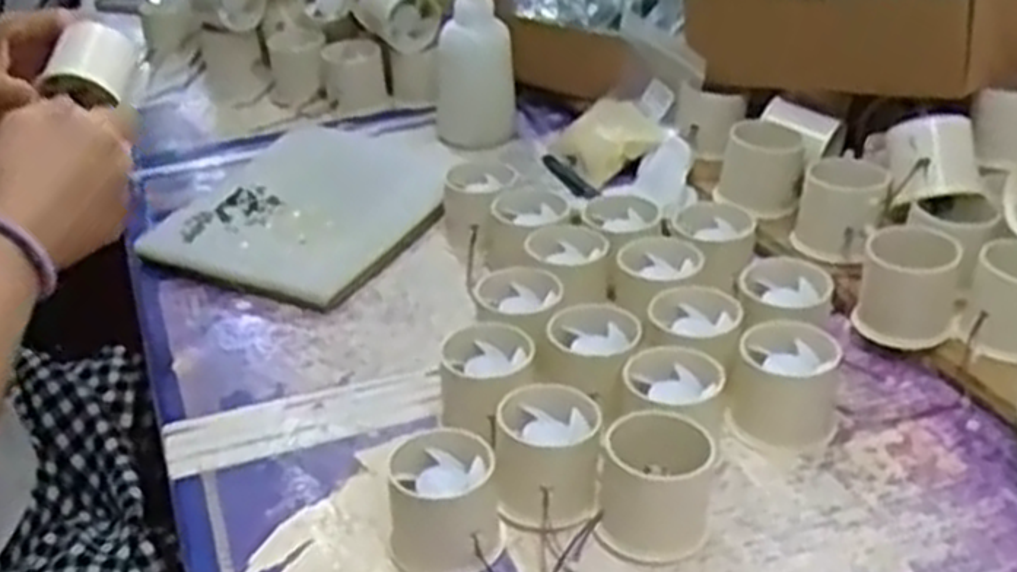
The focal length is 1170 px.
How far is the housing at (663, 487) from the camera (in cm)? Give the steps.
Opposite edges: (656, 409), (656, 563)
Physical size ≈ 7.3 cm
Size in pixels = 563 - 409 = 154 px
Distance from the camera = focal length × physical size / size in pixels = 1170 × 7.3 / 154 = 55.5 cm
